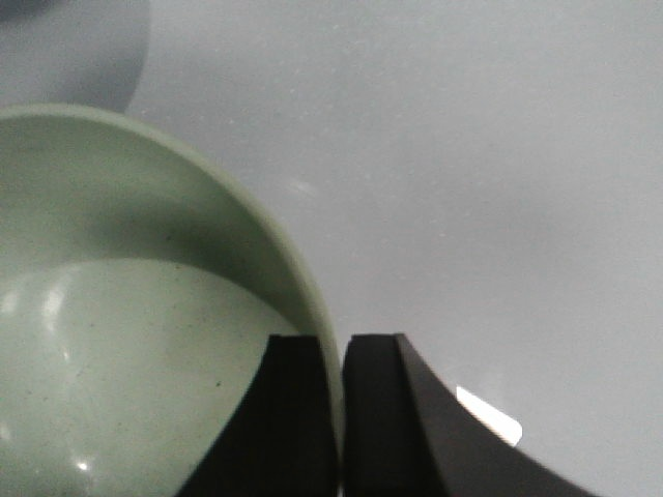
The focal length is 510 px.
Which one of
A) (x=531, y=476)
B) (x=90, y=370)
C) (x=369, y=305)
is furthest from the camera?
(x=369, y=305)

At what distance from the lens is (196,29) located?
0.619 ft

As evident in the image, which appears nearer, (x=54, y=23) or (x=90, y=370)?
(x=90, y=370)

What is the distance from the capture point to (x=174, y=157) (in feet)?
0.490

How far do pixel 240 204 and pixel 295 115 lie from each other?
4.2 centimetres

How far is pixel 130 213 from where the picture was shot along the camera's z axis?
0.153m

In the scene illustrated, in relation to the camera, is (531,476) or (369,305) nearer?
(531,476)

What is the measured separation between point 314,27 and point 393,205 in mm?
70

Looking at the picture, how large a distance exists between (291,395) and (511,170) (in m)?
0.120

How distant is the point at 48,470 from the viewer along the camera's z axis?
147 millimetres

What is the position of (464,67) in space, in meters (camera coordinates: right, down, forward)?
(0.047, -0.058, 0.177)

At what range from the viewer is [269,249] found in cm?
16.5

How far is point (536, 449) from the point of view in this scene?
0.572 ft

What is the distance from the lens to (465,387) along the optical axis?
17.7 cm

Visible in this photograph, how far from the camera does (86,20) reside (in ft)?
0.636

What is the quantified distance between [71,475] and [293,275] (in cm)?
8.6

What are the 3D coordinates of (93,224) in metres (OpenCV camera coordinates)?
(-0.070, -0.004, 0.154)

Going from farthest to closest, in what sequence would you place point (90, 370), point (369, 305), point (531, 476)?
point (369, 305) > point (90, 370) > point (531, 476)

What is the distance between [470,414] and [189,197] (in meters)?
0.101

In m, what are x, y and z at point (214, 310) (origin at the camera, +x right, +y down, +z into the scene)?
(-0.036, 0.023, 0.161)

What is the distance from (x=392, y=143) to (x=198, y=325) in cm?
9.0

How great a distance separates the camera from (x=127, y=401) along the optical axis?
156 mm
